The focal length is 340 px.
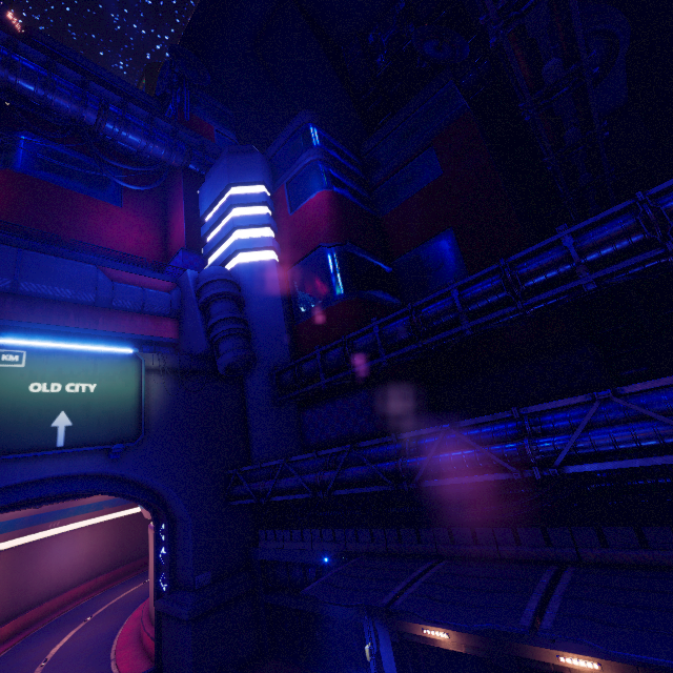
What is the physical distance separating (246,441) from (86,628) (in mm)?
25196

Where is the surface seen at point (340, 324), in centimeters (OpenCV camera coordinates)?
(27, -89, 2489)

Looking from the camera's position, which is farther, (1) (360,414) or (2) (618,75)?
(2) (618,75)

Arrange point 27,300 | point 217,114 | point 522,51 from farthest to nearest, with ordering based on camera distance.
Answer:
point 217,114 > point 27,300 > point 522,51

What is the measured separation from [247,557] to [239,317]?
52.8 feet

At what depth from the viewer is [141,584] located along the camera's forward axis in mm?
41625

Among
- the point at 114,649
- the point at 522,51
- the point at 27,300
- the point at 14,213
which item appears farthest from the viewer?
the point at 14,213

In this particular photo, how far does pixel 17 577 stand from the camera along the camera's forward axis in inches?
1337

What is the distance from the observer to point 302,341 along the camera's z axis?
27.4 m

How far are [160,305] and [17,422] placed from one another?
456 inches

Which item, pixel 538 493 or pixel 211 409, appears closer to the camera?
pixel 538 493

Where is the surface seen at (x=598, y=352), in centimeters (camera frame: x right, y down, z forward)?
(1920, 119, 2462)

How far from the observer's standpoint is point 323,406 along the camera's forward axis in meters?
24.0

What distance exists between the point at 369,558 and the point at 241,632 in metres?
11.4

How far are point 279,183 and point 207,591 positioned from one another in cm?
3264

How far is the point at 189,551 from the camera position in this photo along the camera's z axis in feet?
66.0

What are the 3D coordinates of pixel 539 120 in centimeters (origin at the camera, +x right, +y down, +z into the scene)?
(999, -1061, 1652)

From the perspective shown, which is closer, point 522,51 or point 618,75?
point 522,51

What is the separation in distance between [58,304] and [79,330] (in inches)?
78.5

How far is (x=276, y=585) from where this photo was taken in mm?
20594

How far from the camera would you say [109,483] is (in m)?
20.4

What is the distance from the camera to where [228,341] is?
22.8 meters

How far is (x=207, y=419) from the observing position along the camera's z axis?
926 inches
